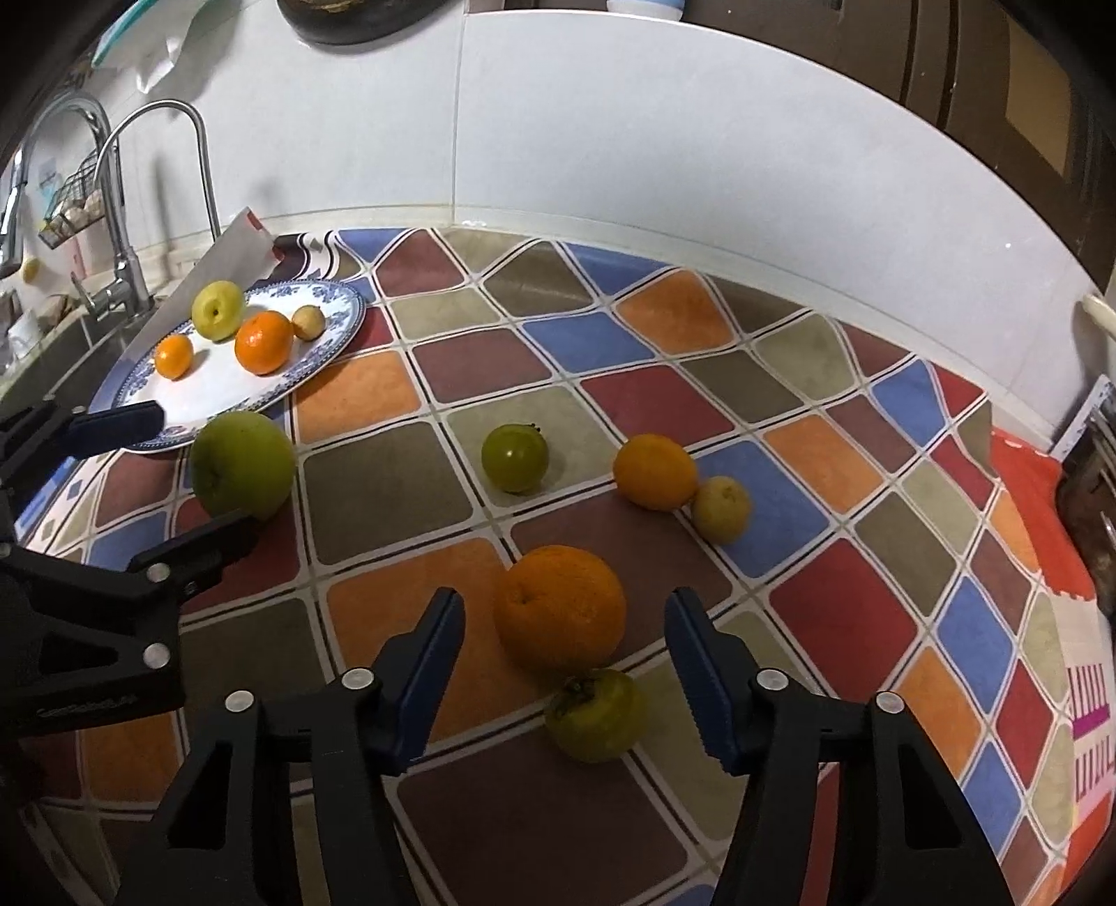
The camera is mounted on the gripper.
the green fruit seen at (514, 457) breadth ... 1.1 in.
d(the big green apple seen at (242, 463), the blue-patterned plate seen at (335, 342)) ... 5.1 in.
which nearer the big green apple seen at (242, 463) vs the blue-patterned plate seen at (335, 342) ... The big green apple.
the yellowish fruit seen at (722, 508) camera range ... 6.2 in.
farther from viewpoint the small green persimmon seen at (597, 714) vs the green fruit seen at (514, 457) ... The green fruit.
